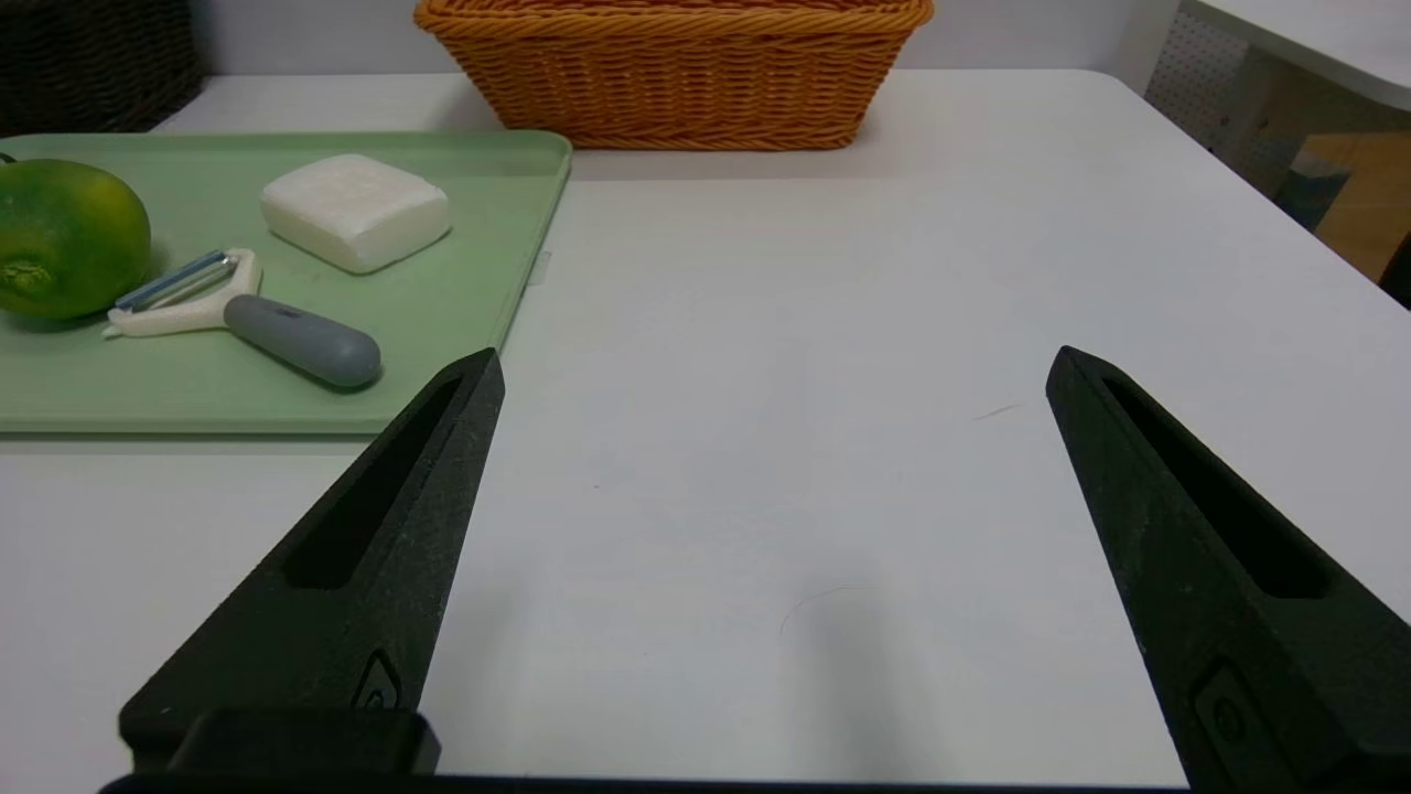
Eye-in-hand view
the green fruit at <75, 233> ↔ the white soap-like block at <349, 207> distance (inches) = 4
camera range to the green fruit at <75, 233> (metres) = 0.29
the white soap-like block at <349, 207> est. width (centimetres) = 9
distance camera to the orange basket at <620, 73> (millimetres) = 410
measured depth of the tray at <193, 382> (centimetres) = 28
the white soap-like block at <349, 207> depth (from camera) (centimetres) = 33
